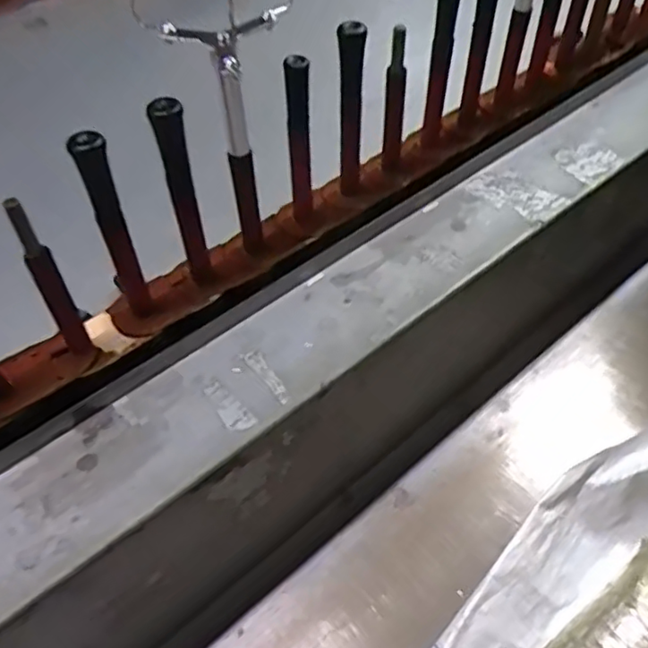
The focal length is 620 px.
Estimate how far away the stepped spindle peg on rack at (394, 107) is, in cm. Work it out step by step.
Opposite edges: (399, 25), (390, 170)
Actual span ~ 11.9 cm
Apparent span = sqrt((399 - 390)**2 + (170 - 25)**2) = 145 px
Depth = focal length * actual span / apparent span = 620 * 11.9 / 145 = 50.9 cm
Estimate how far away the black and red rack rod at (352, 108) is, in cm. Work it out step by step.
Opposite edges: (352, 21), (352, 194)
Actual span ~ 13.5 cm
Apparent span = 194 - 21 = 173 px
Depth = focal length * actual span / apparent span = 620 * 13.5 / 173 = 48.4 cm
